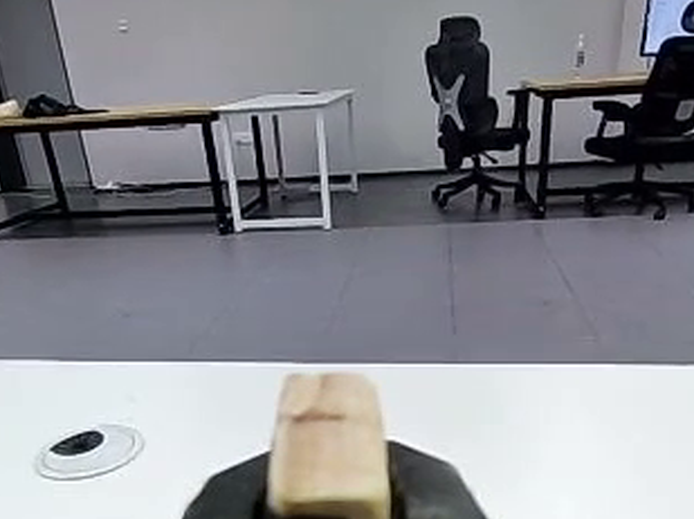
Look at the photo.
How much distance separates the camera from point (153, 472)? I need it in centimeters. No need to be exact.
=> 32 centimeters or so.
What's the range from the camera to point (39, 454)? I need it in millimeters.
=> Around 338 millimeters.
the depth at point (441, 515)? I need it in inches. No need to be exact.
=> Depth: 3 inches.
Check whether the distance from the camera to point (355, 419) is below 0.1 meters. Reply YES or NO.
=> YES
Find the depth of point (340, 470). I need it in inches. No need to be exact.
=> The depth is 3 inches.
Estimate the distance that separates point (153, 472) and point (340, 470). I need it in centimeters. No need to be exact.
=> Roughly 28 centimeters.
